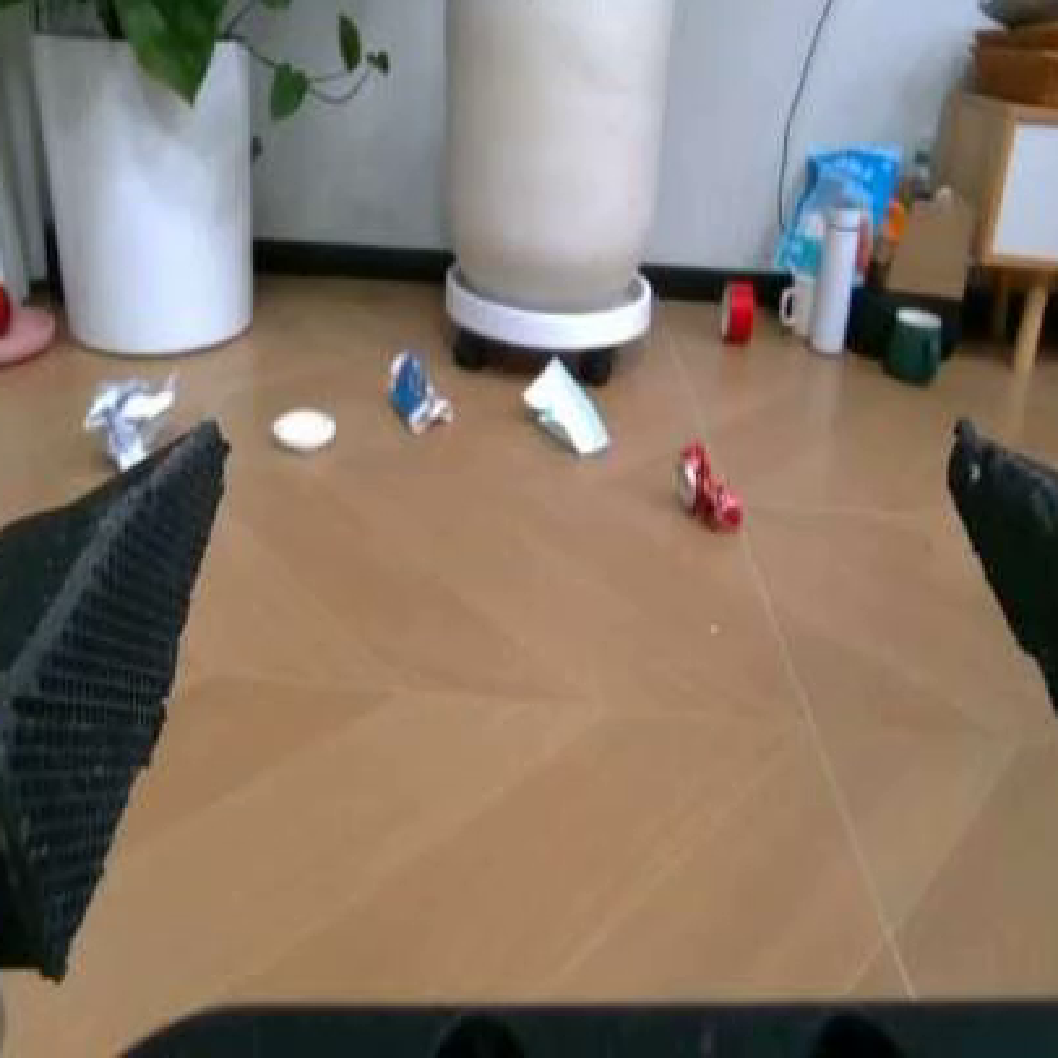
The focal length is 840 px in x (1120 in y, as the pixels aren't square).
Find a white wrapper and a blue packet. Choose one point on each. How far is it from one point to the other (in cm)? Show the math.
White wrapper: pixel (564, 405), depth ≈ 133.3 cm
Blue packet: pixel (415, 389), depth ≈ 135.3 cm
Offset across the image ≈ 23.8 cm
Depth offset = 135.3 - 133.3 = 2.0 cm
Total distance = √(offset across the image² + depth offset²) = √(23.8² + 2.0²) = 23.9 cm
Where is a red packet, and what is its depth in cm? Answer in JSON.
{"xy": [712, 486], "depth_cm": 112.8}
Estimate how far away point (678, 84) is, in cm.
185.8
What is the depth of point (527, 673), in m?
0.873
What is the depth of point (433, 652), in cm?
89.2
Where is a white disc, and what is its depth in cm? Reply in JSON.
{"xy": [300, 426], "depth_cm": 127.1}
